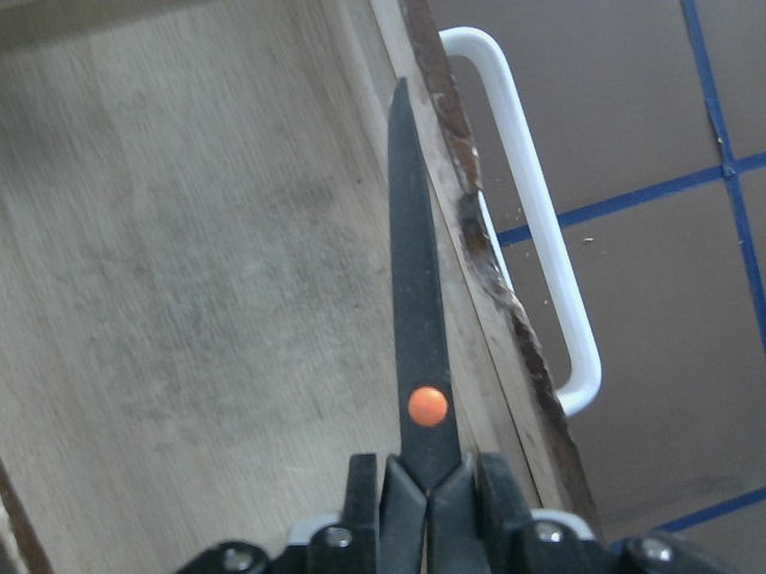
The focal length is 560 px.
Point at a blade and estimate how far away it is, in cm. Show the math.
Position in the image: (429, 459)
Opposite edges: (415, 122), (431, 488)
Span in pixels = sqrt((431 - 415)**2 + (488 - 122)**2) = 366 px
True span ~ 9.5 cm
Distance from the camera = focal length * true span / span in pixels = 560 * 9.5 / 366 = 14.5 cm
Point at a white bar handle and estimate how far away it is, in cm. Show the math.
Position in the image: (474, 44)
Opposite edges: (467, 28), (589, 403)
Span in pixels = sqrt((589 - 467)**2 + (403 - 28)**2) = 394 px
True span ~ 16.3 cm
Distance from the camera = focal length * true span / span in pixels = 560 * 16.3 / 394 = 23.2 cm
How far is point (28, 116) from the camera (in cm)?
22.6
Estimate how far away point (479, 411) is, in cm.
25.0
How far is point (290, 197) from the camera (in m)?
0.246
